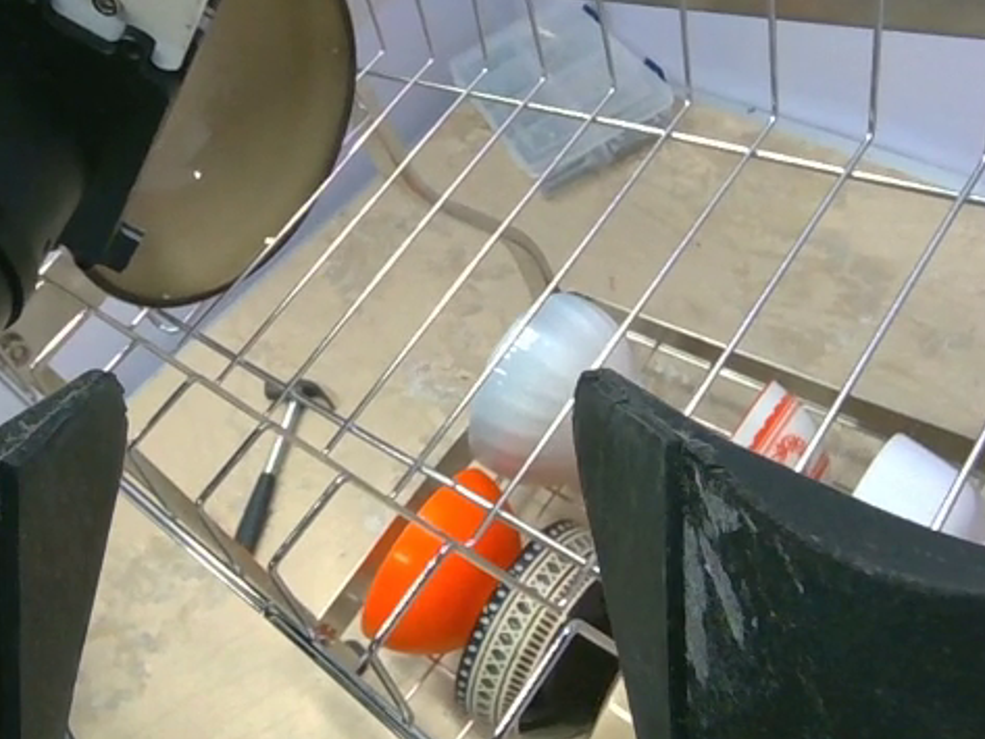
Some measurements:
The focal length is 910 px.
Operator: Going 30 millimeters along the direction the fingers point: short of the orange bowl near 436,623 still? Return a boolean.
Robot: true
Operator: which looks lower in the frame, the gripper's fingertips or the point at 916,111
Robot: the gripper's fingertips
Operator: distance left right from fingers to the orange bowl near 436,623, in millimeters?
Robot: 41 right
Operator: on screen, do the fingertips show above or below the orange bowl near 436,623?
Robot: above
